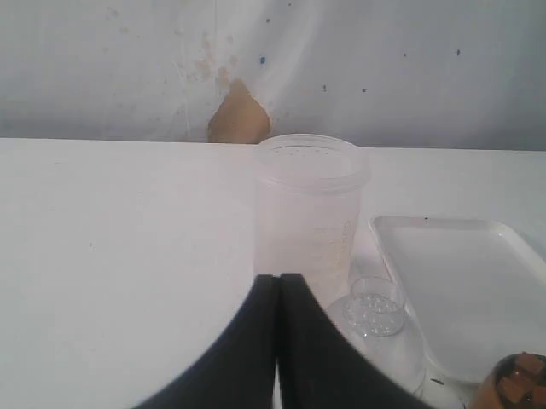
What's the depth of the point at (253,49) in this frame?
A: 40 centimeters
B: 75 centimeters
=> B
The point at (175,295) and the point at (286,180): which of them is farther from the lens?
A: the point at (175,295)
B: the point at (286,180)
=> A
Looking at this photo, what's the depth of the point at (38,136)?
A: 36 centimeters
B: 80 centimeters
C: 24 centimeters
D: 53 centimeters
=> B
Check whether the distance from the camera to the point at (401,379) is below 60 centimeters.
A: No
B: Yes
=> B
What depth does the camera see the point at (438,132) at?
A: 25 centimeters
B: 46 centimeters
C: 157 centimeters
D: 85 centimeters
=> D
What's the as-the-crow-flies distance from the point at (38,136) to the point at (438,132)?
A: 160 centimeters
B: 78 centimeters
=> B
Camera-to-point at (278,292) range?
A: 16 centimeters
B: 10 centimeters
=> B
